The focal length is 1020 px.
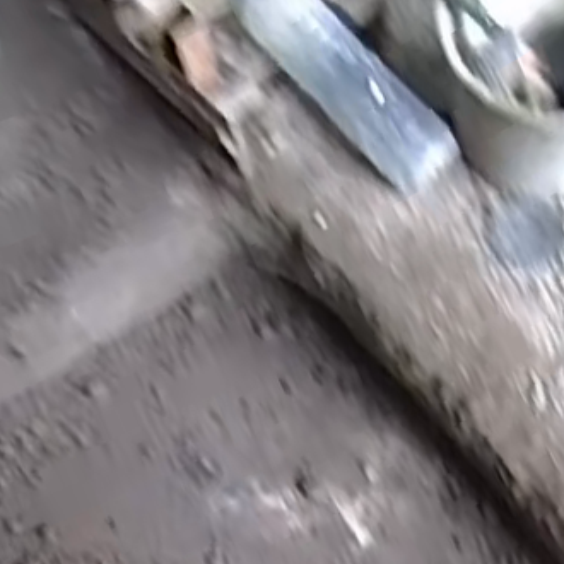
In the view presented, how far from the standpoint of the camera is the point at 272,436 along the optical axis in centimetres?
121.0

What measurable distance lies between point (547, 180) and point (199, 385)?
0.48 metres

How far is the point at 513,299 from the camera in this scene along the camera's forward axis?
1061mm

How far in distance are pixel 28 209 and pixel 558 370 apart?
0.62 m

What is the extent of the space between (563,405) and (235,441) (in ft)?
1.32

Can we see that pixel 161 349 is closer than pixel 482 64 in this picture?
No

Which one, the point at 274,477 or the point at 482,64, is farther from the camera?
the point at 274,477

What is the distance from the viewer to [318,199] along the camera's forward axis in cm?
111.1

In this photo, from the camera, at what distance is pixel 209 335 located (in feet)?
4.15

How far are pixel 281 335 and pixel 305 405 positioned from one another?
94mm

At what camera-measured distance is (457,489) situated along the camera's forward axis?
1173 mm

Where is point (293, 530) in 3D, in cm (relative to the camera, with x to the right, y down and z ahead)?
(1.3, 28.7, 115.6)

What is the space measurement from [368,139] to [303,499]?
41.9cm

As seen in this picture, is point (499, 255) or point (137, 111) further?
point (137, 111)

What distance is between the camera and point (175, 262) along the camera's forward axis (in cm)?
123.6

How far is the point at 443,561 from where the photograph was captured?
1.12 meters

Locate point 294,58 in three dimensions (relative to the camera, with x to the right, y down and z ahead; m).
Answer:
(0.014, -0.235, 1.095)

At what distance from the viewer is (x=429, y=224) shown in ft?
3.61

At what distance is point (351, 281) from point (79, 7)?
45.8 centimetres

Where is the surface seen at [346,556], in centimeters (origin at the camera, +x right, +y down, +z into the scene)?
(7.3, 31.3, 114.0)

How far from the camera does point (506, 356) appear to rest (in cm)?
103.1
